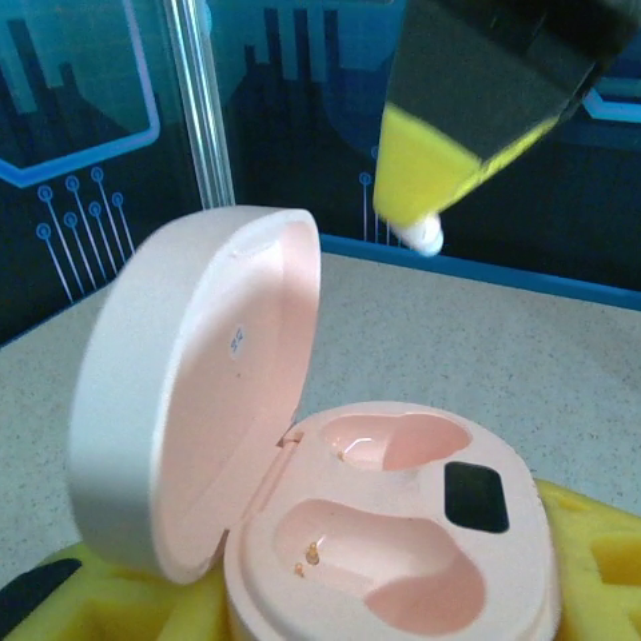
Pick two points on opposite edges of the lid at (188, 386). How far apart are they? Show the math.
Real span ~ 4.0 cm
Opposite edges: (133, 566), (244, 207)
Span in pixels = sqrt((244 - 133)**2 + (566 - 207)**2) = 376 px
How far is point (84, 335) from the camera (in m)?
0.568
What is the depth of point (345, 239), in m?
0.793
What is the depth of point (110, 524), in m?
0.046
